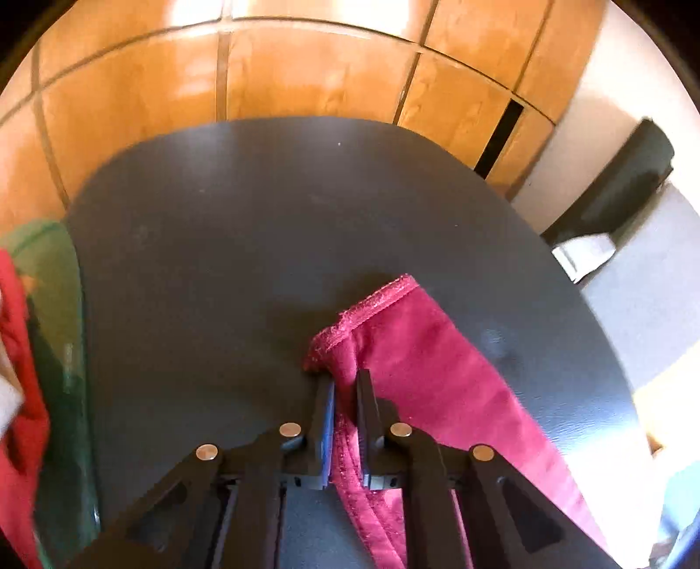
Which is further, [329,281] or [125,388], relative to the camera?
[329,281]

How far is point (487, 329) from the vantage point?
0.177 m

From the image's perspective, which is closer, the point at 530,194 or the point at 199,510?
the point at 199,510

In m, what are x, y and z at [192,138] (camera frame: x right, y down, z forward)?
(-0.207, -0.228, 0.272)

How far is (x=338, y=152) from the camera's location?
28.6 centimetres

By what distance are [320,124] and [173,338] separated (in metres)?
0.362

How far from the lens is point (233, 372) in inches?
5.10

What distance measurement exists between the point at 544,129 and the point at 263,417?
1173mm

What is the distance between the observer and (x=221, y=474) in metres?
0.061

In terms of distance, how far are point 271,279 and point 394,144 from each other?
0.988ft

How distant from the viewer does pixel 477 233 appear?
24.4 centimetres

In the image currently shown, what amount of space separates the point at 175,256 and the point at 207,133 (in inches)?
9.76

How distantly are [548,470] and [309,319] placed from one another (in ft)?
0.621

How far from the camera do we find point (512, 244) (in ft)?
0.826

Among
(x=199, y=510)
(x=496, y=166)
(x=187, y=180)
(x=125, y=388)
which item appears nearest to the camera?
(x=199, y=510)

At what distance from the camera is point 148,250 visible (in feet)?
0.528

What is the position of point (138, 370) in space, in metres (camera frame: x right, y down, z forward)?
(-0.115, 0.036, 0.116)

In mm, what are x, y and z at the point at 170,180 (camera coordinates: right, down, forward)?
(-176, -126, 211)

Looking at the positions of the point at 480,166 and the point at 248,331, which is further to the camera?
the point at 480,166

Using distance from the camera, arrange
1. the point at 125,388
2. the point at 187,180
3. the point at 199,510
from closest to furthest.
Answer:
1. the point at 199,510
2. the point at 125,388
3. the point at 187,180

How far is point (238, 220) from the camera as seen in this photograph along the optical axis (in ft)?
0.628

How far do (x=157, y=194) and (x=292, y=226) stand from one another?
146 millimetres

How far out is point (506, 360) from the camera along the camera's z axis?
16.5 cm
